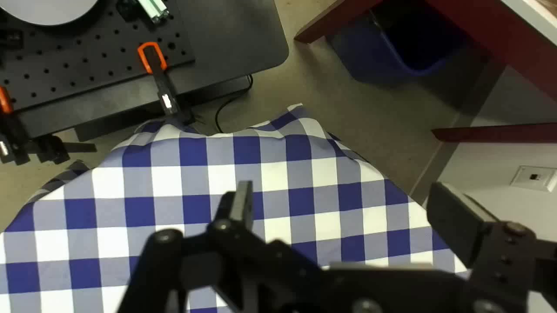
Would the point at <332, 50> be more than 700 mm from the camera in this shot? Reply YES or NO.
YES
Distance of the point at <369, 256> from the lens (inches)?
The depth is 20.9 in.
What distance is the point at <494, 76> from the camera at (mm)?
Close to 1404 mm.
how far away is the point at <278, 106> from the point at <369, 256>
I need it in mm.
Just about 882 mm.
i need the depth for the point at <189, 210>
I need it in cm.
Looks like 47.8 cm.
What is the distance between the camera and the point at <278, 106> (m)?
It's about 1.314 m away.
